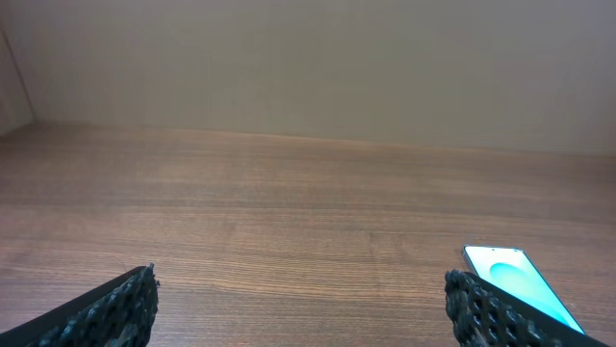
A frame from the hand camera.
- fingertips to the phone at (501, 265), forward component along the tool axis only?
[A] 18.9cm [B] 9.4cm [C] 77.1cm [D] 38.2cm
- [A]
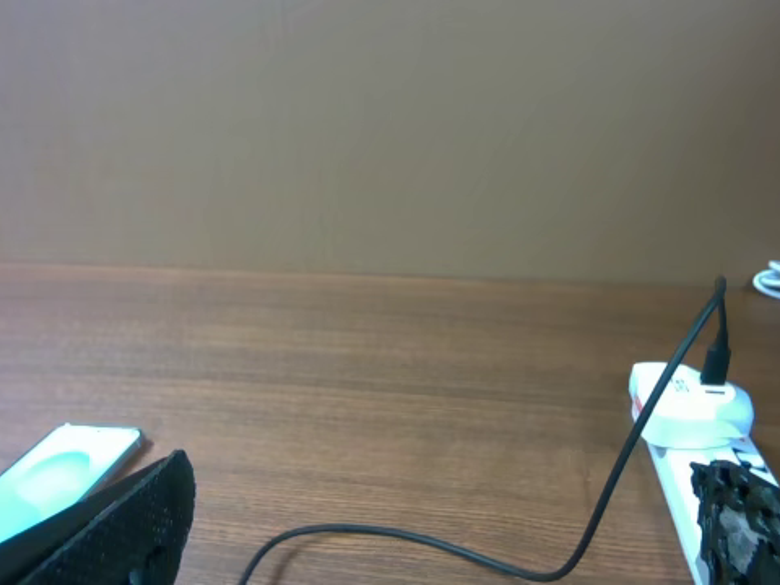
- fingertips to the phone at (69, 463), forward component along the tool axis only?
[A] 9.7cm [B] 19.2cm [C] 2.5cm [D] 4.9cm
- [B]
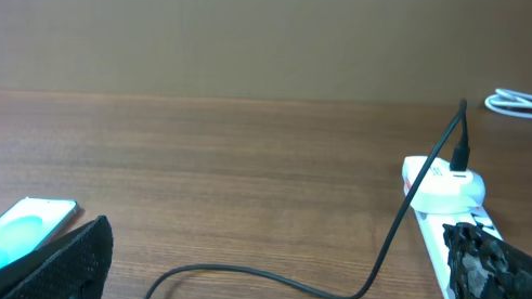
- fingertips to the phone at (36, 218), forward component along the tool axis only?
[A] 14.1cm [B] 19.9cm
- [B]
